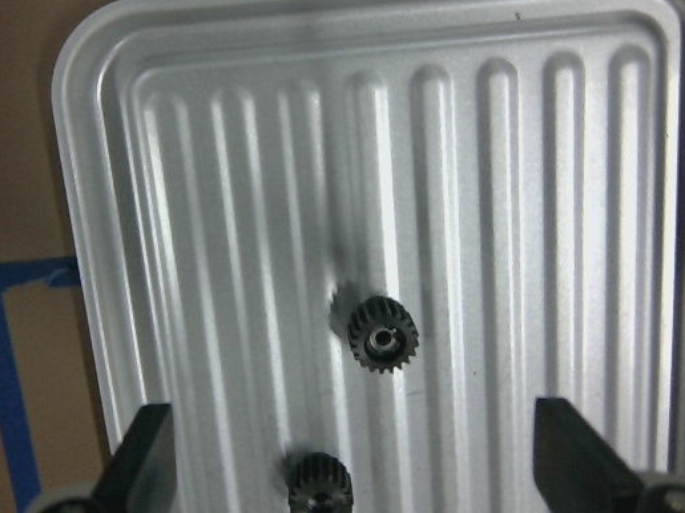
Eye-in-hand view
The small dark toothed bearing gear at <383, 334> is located 42 mm from the end effector's fingertips.
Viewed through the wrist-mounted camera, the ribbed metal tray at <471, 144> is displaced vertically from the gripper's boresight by 69 mm up.
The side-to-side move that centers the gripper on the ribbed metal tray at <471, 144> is 40 mm to the right.
